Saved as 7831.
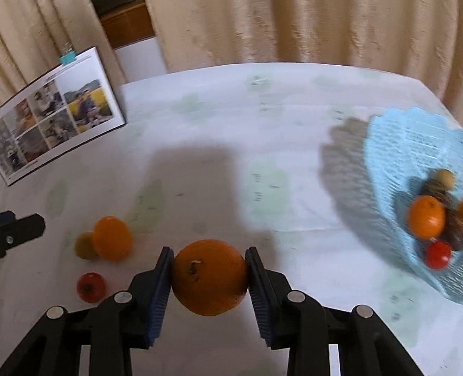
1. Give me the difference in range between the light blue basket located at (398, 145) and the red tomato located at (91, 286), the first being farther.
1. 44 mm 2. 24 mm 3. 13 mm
1
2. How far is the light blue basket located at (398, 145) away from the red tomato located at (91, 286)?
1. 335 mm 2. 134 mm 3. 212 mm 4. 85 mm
1
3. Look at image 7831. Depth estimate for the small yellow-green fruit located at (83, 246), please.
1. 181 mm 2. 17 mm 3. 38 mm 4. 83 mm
1
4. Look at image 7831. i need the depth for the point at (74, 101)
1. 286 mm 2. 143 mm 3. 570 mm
1
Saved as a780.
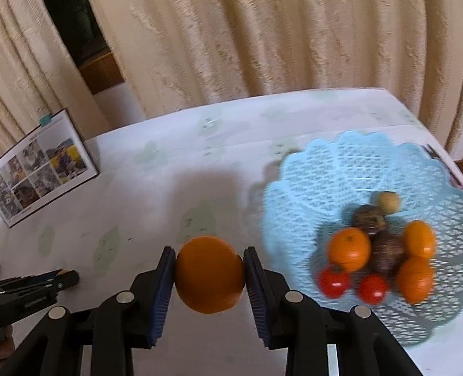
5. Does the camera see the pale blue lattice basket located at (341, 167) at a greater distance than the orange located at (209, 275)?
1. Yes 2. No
1
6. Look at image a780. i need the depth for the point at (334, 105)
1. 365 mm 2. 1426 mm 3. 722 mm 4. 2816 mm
1
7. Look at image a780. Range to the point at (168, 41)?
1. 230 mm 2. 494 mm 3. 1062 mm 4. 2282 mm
2
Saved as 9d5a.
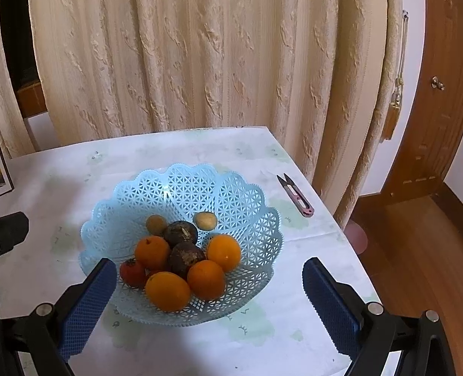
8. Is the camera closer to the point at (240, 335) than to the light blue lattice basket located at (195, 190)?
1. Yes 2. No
1
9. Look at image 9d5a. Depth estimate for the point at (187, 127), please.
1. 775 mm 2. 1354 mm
1
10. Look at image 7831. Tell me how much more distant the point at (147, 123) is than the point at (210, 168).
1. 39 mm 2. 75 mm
2
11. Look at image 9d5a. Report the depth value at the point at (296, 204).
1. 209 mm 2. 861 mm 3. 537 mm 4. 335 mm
4
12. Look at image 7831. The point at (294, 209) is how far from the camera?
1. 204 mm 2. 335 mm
1
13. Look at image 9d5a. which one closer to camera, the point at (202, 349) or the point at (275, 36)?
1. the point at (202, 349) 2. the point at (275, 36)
1
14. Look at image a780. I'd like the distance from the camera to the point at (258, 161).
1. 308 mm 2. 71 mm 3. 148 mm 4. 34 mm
1
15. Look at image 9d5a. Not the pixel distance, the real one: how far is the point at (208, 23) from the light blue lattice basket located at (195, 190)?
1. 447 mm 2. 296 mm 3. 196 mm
1
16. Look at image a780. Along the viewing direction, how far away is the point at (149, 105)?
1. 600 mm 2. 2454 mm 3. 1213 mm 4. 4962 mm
1
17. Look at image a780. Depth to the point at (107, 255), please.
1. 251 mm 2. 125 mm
1
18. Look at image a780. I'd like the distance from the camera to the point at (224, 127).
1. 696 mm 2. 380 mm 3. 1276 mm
2
